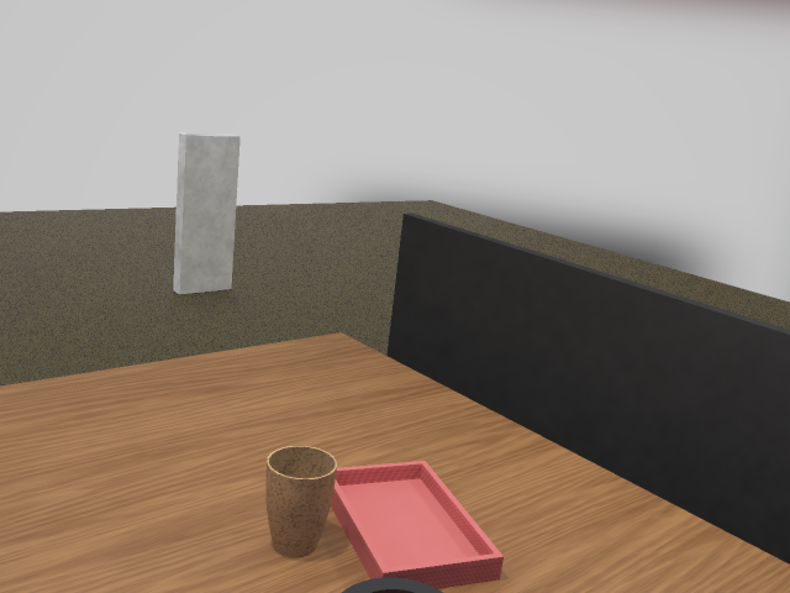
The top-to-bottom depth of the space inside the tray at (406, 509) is 0.7 in.
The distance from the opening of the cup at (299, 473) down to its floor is 3.1 in.
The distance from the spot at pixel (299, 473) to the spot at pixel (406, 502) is 5.1 in.
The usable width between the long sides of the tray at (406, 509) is 4.0 in.
